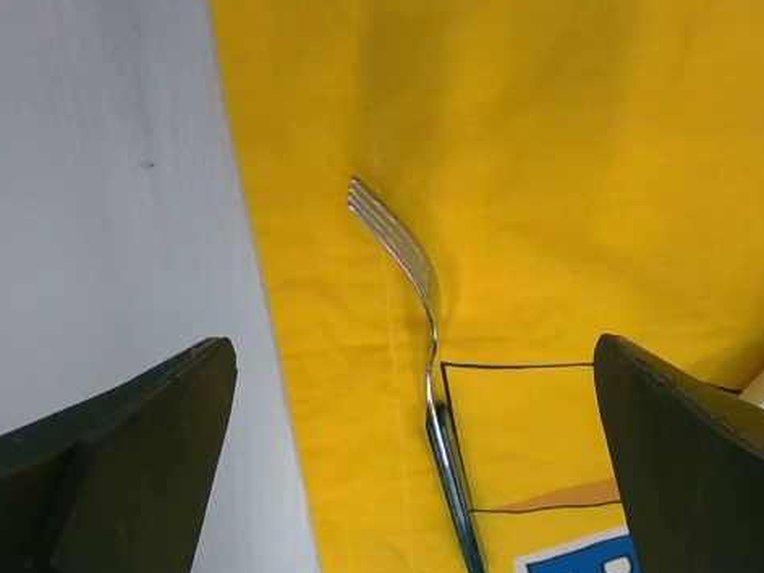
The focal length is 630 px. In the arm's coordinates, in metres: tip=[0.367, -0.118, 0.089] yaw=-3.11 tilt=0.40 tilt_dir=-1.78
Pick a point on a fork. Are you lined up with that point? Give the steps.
Fork: at (379, 220)
Where the gripper would land: (393, 234)
Offset right in the picture ≈ -0.004 m
Offset up in the picture ≈ 0.005 m
Picture right, in the arm's axes = (cos(yaw), sin(yaw)) = (cos(-3.11), sin(-3.11)) = (-1.000, -0.032)
Picture up, in the arm's axes = (-sin(yaw), cos(yaw)) = (0.032, -1.000)
Move = offset right · picture right + offset up · picture up = -0.004 · (-1.000, -0.032) + 0.005 · (0.032, -1.000) = (0.004, -0.005) m
Goal = tip + move = (0.367, -0.118) + (0.004, -0.005) = (0.371, -0.123) m
Length of the move = √(0.004² + (-0.005)²) = 0.006 m
Lined up (within 0.02 m)? 0.006 < 0.02, so yes
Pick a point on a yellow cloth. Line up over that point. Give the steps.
Yellow cloth: at (628, 99)
Where the gripper would land: (393, 234)
Offset right in the picture ≈ 0.073 m
Offset up in the picture ≈ 0.043 m
Picture right, in the arm's axes = (cos(yaw), sin(yaw)) = (cos(-3.11), sin(-3.11)) = (-1.000, -0.032)
Picture up, in the arm's axes = (-sin(yaw), cos(yaw)) = (0.032, -1.000)
Move = offset right · picture right + offset up · picture up = 0.073 · (-1.000, -0.032) + 0.043 · (0.032, -1.000) = (-0.072, -0.045) m
Goal = tip + move = (0.367, -0.118) + (-0.072, -0.045) = (0.295, -0.163) m
Length of the move = √((-0.072)² + (-0.045)²) = 0.085 m
Already lined up (within 0.02 m)? 0.085 ≥ 0.02, so no
